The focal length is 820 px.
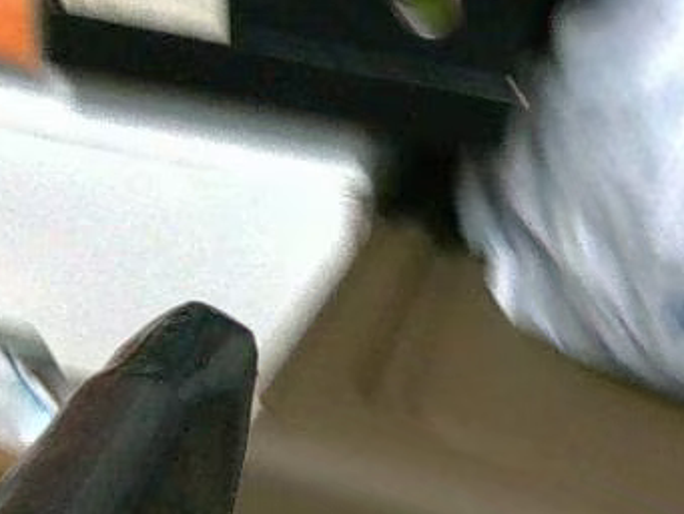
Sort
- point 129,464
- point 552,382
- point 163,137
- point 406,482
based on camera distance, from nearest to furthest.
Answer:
point 129,464 < point 406,482 < point 552,382 < point 163,137

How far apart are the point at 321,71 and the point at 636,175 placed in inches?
5.75

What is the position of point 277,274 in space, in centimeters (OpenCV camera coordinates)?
(-3.3, 1.0, 43.2)

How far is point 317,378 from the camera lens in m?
0.30

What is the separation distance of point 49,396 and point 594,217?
13.60 inches

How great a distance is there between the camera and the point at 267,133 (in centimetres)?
39.3

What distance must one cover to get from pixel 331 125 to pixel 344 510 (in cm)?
19.3

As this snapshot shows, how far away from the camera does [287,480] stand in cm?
25.9

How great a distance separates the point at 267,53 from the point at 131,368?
308 millimetres

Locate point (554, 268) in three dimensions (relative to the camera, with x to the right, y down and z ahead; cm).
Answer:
(9.4, 0.5, 35.1)

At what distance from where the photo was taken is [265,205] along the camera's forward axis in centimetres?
41.4

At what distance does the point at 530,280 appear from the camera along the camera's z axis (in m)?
0.37

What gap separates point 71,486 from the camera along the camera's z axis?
6.3 cm

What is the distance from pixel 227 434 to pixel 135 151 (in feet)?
1.14

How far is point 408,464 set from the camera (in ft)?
0.85

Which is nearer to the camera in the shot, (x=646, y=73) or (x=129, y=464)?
(x=129, y=464)

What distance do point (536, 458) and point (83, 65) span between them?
0.27 metres

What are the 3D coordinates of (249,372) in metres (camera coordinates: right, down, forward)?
(-0.010, 0.013, 0.092)

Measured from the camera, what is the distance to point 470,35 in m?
0.36

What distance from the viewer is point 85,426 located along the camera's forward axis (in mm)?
70

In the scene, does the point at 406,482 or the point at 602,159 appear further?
the point at 602,159

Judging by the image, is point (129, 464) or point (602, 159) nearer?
point (129, 464)

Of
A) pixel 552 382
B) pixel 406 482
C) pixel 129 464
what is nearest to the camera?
pixel 129 464
